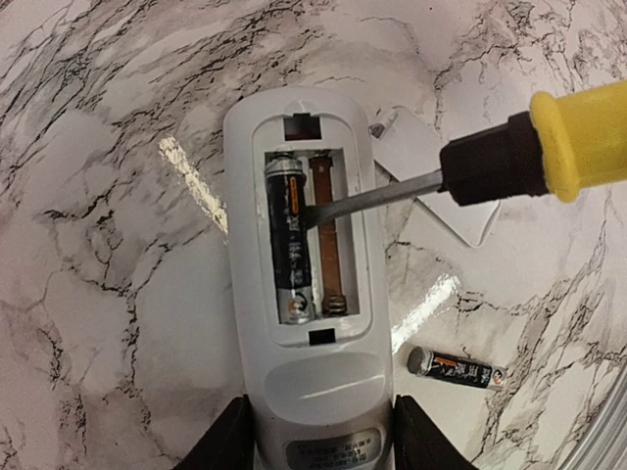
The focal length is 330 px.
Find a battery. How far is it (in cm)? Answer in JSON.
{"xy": [284, 170], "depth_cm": 8.5}
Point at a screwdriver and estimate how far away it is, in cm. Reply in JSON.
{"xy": [560, 147], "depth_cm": 3.7}
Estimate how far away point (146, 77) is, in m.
0.10
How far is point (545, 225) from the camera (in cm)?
12.7
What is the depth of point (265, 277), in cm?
8.3
